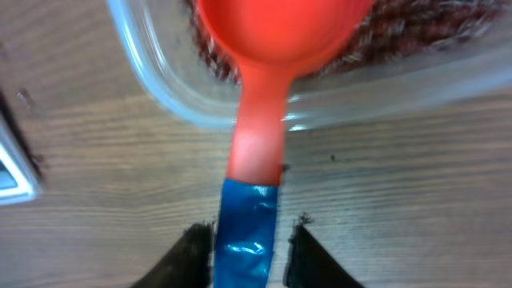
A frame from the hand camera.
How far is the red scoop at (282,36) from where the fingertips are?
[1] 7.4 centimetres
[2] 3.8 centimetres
[1]
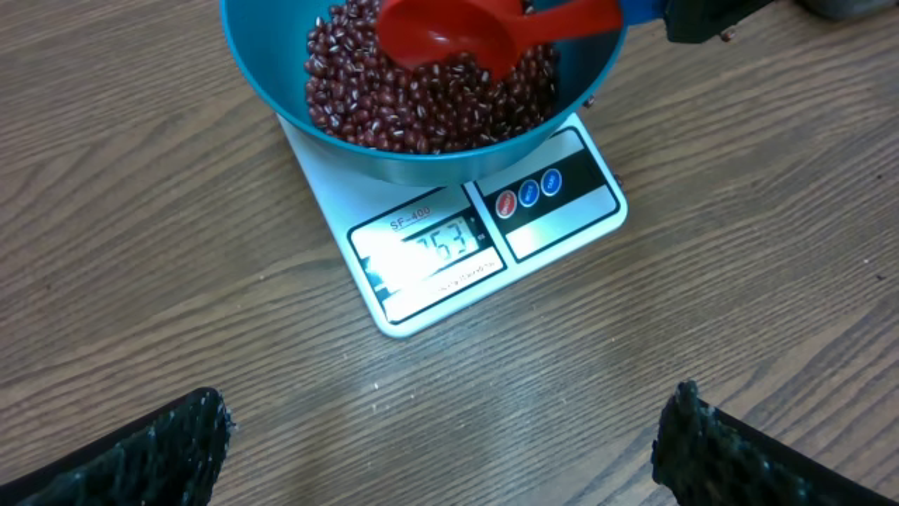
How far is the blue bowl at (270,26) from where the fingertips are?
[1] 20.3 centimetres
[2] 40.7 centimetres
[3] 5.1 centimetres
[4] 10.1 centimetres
[1]
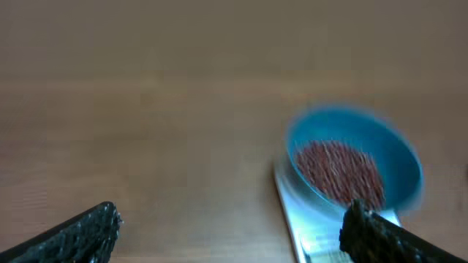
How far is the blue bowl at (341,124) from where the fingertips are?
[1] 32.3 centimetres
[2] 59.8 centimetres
[1]
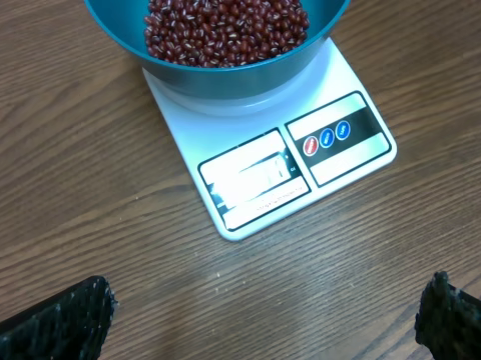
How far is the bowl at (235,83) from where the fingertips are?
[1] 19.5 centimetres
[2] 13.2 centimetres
[2]
